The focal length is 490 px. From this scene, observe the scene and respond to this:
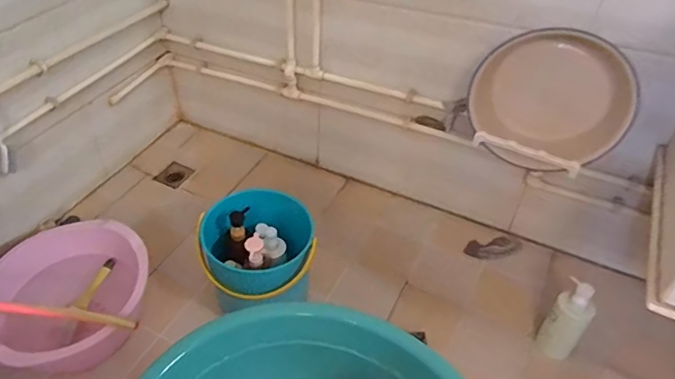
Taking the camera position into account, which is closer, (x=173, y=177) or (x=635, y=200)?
(x=635, y=200)

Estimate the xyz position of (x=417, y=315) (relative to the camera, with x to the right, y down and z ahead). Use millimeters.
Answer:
(188, 310, 1285)

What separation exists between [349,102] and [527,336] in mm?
740

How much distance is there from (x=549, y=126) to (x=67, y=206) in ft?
4.298

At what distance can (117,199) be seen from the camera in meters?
1.495

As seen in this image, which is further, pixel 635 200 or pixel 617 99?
pixel 635 200

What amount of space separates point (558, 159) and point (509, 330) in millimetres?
438

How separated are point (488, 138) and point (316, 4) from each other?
54.3cm

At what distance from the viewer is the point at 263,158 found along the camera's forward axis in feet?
5.598

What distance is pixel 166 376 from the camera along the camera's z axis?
571 mm

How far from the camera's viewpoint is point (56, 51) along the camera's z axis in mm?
1205

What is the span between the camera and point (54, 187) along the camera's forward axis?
1.343 metres

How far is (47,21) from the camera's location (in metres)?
1.164

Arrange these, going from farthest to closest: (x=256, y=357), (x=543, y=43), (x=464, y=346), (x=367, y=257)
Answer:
(x=367, y=257) > (x=464, y=346) > (x=543, y=43) > (x=256, y=357)

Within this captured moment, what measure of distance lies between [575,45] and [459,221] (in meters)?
0.598

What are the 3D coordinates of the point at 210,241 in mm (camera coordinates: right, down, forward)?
(-300, 121, 1126)

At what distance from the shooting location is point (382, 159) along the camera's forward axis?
151.0 cm

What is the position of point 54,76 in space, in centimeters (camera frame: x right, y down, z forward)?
(-76.8, -30.7, 122.8)

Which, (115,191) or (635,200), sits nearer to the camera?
(635,200)

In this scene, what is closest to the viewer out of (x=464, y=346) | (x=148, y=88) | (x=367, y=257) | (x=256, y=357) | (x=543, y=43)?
(x=256, y=357)

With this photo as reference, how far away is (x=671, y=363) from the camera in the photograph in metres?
1.253

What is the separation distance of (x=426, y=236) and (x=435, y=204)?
118mm

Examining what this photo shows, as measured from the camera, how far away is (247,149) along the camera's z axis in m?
1.736
